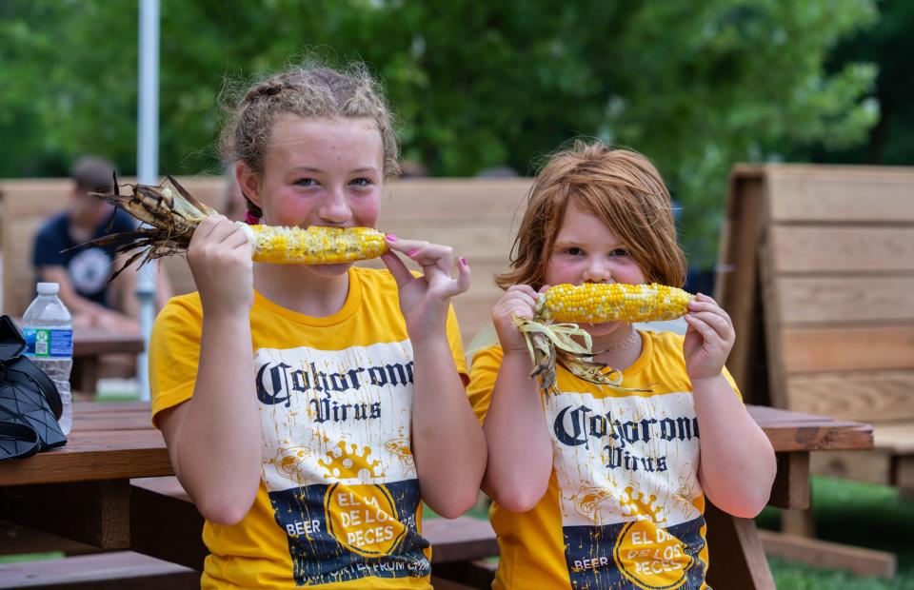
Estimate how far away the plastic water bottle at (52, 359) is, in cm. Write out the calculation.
Opposite edges: (59, 286), (59, 424)
Real size ≈ 31.8 cm
Size in pixels = 424 - 286 = 138 px
Focal length ≈ 1140 px
Depth = focal length · real size / size in pixels = 1140 · 31.8 / 138 = 262.7 cm
